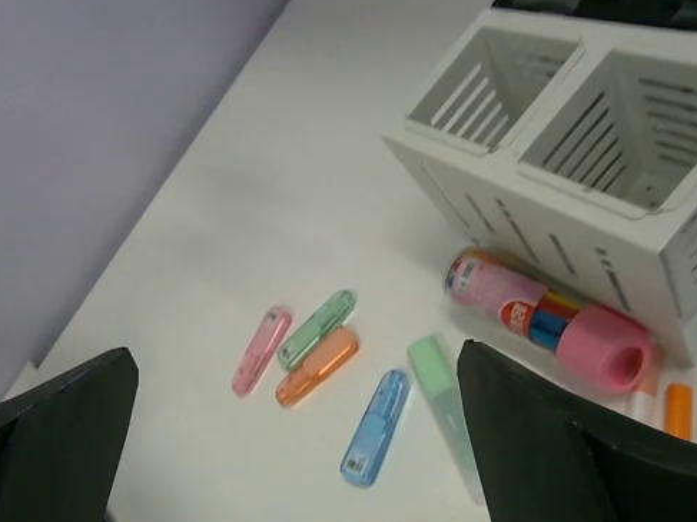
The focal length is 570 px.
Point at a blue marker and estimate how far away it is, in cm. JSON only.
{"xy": [362, 461], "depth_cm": 39.5}
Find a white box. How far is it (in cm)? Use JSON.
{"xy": [597, 150], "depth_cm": 31.7}
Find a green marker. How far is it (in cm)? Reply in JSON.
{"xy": [432, 368], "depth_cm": 39.3}
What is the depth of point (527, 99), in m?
0.36
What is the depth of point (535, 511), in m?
0.10
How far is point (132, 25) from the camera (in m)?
0.72
